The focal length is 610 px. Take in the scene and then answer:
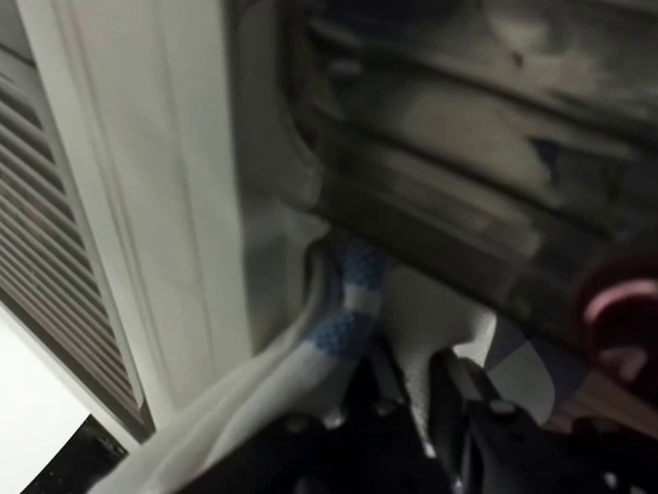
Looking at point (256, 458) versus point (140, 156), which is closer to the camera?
point (256, 458)

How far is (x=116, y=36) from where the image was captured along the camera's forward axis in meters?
0.111

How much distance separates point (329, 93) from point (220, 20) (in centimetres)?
2.1

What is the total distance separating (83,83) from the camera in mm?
127

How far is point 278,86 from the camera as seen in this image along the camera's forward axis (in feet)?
0.334

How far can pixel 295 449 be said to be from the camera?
4.19 inches

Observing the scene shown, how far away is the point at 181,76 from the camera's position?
10.5 cm

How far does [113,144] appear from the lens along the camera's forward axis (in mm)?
133

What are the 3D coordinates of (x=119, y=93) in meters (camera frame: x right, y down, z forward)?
(-0.042, -0.031, 0.120)

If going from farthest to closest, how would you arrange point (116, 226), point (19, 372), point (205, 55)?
point (19, 372)
point (116, 226)
point (205, 55)

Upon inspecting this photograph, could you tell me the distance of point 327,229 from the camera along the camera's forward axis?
0.125 meters

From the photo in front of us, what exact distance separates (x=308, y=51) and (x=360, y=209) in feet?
0.099

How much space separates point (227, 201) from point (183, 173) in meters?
0.013

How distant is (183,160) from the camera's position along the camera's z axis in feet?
0.388

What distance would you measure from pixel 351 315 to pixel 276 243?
23 millimetres

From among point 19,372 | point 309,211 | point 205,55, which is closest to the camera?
point 205,55

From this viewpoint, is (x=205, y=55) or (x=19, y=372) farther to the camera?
(x=19, y=372)

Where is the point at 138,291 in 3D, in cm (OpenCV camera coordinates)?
(-5.4, 1.3, 16.9)

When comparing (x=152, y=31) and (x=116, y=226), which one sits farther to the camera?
(x=116, y=226)

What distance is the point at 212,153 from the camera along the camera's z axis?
11.1 centimetres

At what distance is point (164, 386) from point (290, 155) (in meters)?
0.117

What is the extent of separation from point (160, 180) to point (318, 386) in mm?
54

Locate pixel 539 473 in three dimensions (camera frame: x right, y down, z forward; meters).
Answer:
(0.034, 0.037, 0.100)
